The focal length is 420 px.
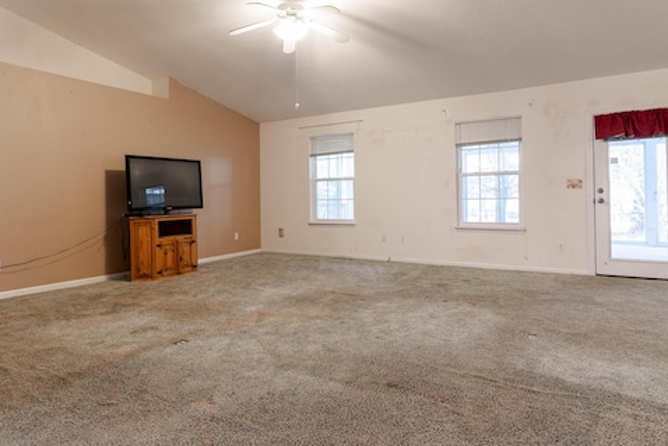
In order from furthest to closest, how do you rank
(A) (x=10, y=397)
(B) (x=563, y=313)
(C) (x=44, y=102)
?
(C) (x=44, y=102)
(B) (x=563, y=313)
(A) (x=10, y=397)

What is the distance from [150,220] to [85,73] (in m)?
2.12

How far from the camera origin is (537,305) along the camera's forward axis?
389 centimetres

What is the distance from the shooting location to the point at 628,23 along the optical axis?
3.89m

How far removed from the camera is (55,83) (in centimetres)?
475

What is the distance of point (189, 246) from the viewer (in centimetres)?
570

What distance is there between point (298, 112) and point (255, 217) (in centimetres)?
209

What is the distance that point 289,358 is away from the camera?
8.75 ft

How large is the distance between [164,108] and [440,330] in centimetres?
495

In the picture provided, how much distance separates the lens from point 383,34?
449 cm

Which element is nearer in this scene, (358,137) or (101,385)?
(101,385)

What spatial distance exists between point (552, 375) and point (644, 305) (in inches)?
84.6

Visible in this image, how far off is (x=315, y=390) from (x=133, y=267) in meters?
3.78

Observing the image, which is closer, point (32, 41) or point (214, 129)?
point (32, 41)

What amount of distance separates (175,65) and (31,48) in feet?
5.34

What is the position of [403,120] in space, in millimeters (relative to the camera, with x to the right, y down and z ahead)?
(1055, -1569, 6336)

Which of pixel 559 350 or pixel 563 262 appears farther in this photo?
pixel 563 262

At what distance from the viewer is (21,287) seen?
453cm

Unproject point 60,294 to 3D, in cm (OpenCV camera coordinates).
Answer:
(-295, 76, 454)

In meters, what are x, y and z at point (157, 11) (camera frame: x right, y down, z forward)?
(-1.90, -2.27, 4.33)

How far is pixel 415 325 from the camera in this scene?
3.34 metres

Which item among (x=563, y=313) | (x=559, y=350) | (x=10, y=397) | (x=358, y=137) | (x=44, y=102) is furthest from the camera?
(x=358, y=137)

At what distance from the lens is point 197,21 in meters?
4.47
